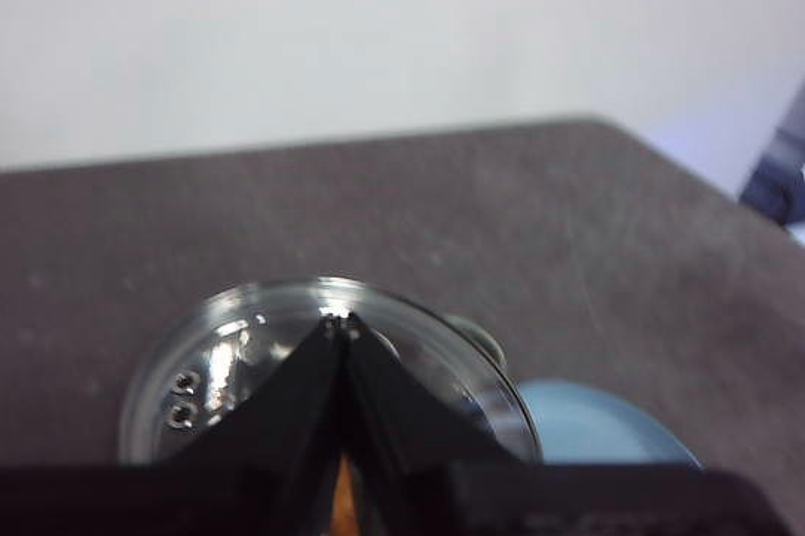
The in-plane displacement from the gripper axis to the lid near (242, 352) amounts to 6.5 cm left and 17.9 cm down.
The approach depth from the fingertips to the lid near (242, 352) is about 26.6 cm.
